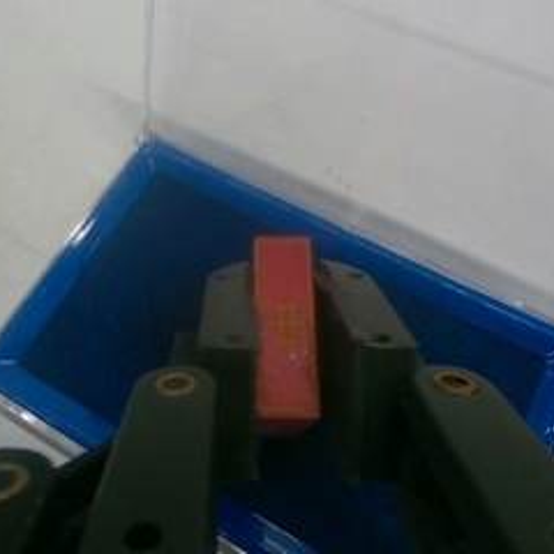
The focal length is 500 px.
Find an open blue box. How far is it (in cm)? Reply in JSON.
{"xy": [100, 287], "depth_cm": 13.5}
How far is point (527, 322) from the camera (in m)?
0.125
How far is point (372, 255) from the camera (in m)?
0.134
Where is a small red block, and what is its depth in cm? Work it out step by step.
Position in the image: (282, 347)
Edges: (282, 235), (289, 429)
Apparent span = √((289 − 282)² + (429 − 235)²) = 194 px
True span ≈ 3.8 cm
Distance = focal length × true span / apparent span = 500 × 3.8 / 194 = 9.8 cm
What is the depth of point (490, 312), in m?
0.127
